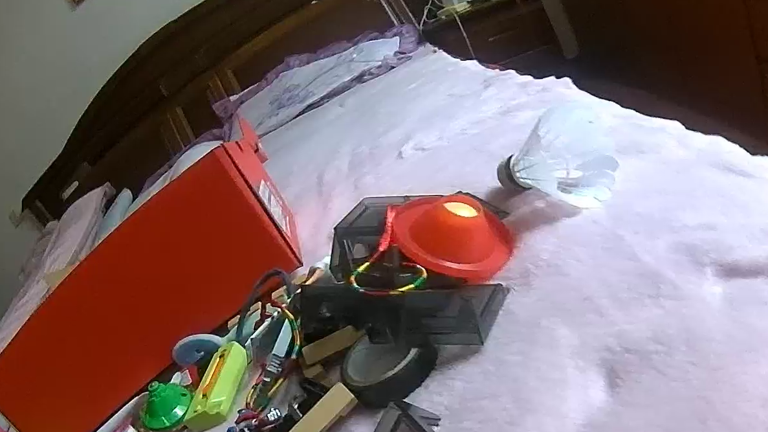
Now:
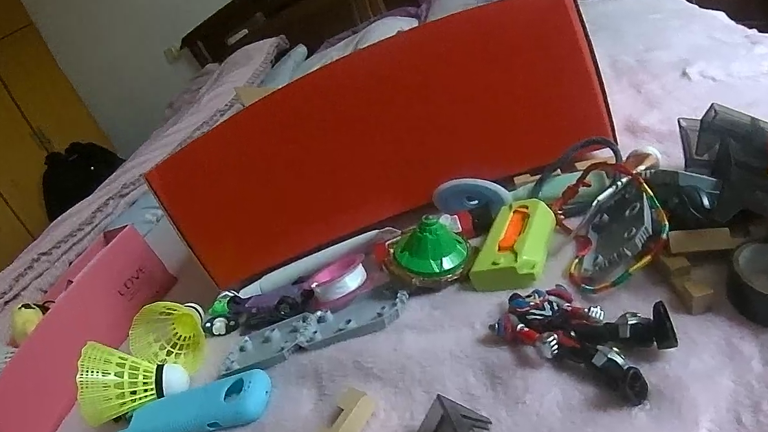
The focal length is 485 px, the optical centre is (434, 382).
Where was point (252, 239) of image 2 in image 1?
[63, 421]
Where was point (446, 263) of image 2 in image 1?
[174, 416]
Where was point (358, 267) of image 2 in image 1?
[129, 429]
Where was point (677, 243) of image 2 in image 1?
[309, 356]
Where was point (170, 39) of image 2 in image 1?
[12, 204]
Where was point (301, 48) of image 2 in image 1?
[126, 192]
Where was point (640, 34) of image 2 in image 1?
[388, 114]
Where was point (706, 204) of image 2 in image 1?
[324, 313]
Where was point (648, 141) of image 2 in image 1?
hidden
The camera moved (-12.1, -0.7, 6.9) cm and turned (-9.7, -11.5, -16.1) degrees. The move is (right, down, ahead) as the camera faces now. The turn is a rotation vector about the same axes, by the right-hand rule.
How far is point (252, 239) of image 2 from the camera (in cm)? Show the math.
In image 1: (63, 421)
Lens distortion: too large to triangulate
Estimated depth ≈ 34.2 cm
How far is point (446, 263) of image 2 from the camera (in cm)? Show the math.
In image 1: (174, 416)
Lens distortion: too large to triangulate
Estimated depth ≈ 27.0 cm
